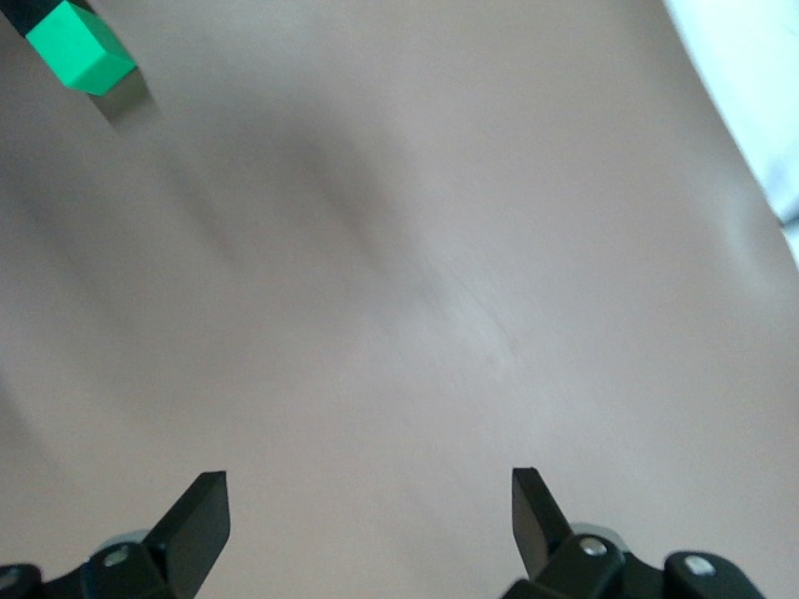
### Ignoring left-right and up-down, how far ahead of the fingers along the gripper's pointing direction is the green cube at <78, 46>? Roughly is fine. Don't use digits.
Fifteen centimetres

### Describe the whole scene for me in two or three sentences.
The view looks onto a smooth, greyish-beige surface with soft shadows and reflections, mostly empty in the middle. A green block sits at the top left next to something dark, and a bright, pale area cuts across the top right corner. Two black gripper fingers with metal screws reach in from the bottom edge.

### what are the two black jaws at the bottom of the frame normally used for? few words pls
Gripping and holding objects

### Up-down offset from the TCP line to the green cube at <78, 46>, per the wrist camera? Roughly is fine. Don't use digits.
Twenty centimetres up

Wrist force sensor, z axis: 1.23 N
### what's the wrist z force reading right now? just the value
1.23 N

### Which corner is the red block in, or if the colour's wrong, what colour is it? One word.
Green

### Relative to the gripper, how far over to the left or right is the green cube at <78, 46>? Roughly is fine. Don't use digits.
Eighteen centimetres to the left

